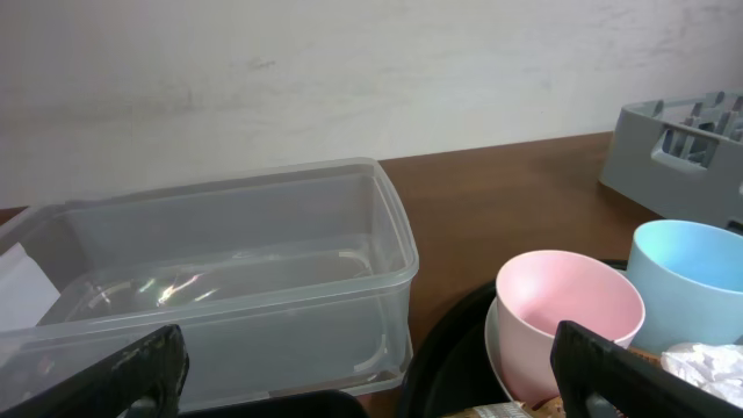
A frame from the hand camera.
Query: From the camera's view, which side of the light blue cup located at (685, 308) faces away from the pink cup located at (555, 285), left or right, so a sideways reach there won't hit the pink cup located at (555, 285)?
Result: Right
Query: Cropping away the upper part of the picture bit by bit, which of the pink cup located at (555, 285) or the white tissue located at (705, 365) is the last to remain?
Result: The white tissue
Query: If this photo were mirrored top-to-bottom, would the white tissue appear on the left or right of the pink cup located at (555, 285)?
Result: Right
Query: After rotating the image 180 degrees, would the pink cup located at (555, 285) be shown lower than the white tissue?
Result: Yes
